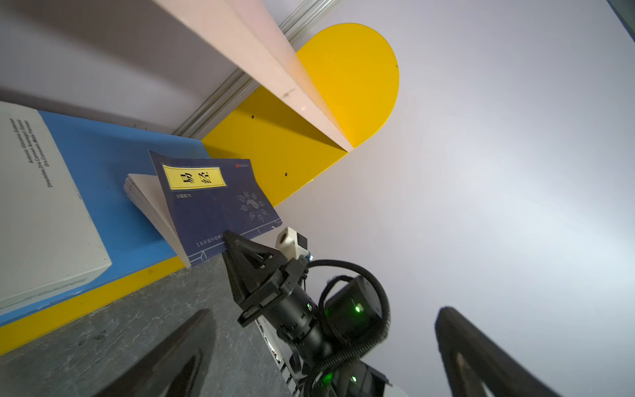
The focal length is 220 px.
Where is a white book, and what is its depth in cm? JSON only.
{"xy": [63, 230], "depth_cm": 18.1}
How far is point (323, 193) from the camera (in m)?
0.579
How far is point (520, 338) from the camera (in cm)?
48.3
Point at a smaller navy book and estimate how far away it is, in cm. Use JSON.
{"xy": [203, 197], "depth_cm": 29.3}
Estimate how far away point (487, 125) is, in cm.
47.8
